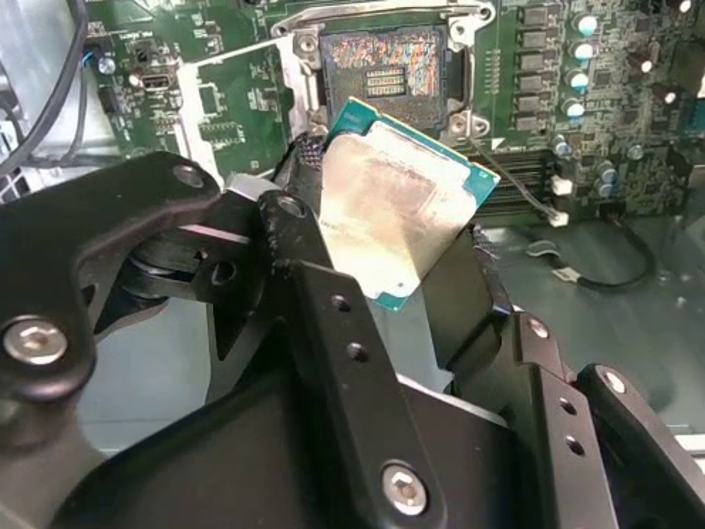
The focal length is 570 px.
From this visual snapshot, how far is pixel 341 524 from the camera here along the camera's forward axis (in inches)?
2.42

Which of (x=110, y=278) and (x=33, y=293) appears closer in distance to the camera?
(x=33, y=293)

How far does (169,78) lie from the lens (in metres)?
0.271

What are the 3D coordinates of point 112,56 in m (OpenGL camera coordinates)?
(-0.116, 0.101, -0.266)

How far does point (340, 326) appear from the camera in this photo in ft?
0.270

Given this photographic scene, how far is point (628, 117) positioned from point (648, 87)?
0.016 m

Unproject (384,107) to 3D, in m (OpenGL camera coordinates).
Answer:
(0.016, 0.078, -0.277)

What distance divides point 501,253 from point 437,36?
123 mm

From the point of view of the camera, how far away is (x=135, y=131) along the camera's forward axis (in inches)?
11.42

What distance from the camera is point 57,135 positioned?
30.7 cm

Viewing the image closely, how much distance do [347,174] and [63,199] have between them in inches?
2.91

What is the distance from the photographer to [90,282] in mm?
81

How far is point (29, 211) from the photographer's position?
7.8 cm

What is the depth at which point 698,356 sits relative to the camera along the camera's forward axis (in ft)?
0.784

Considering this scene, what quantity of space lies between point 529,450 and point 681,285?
22.5cm

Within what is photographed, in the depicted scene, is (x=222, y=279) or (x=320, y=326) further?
(x=222, y=279)

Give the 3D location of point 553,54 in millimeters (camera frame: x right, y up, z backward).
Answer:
(95, 99, -262)

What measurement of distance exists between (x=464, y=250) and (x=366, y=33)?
0.153m

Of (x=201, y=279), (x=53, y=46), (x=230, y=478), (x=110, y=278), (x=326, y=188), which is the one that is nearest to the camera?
(x=230, y=478)

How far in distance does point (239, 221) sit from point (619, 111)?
0.785 ft

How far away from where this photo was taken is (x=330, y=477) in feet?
0.214

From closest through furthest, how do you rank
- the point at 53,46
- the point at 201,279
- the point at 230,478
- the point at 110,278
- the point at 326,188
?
the point at 230,478
the point at 110,278
the point at 201,279
the point at 326,188
the point at 53,46
